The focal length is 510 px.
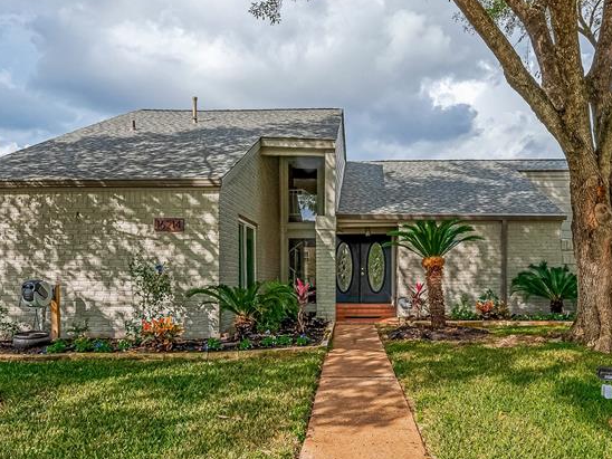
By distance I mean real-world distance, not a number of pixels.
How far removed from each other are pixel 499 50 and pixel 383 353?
5111 mm

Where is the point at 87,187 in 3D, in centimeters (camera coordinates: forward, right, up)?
(885, -389, 75)

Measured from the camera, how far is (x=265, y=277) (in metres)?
12.6

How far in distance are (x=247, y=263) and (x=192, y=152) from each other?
104 inches

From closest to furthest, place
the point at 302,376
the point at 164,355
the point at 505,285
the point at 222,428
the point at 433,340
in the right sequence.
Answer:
the point at 222,428
the point at 302,376
the point at 164,355
the point at 433,340
the point at 505,285

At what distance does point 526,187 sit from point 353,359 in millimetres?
9536

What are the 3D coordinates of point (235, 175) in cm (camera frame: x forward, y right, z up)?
(968, -138, 102)

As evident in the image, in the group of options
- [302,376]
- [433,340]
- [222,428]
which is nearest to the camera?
[222,428]

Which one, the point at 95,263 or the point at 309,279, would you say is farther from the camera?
the point at 309,279

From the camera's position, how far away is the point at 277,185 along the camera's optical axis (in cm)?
1382

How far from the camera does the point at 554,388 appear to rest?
228 inches

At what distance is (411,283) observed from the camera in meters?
13.2

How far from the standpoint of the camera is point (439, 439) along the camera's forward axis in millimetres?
4312

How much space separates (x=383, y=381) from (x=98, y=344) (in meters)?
4.75

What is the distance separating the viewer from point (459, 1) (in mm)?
7725

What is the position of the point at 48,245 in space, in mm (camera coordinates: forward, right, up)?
(8938, -4649, -286)

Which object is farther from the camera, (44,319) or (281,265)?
(281,265)

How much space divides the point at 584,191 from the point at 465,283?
5166mm

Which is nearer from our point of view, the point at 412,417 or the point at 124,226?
the point at 412,417

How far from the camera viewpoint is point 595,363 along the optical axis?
23.4 ft

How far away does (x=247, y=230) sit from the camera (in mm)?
11109

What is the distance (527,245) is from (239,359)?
8.66 m

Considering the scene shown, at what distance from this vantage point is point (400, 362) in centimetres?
757
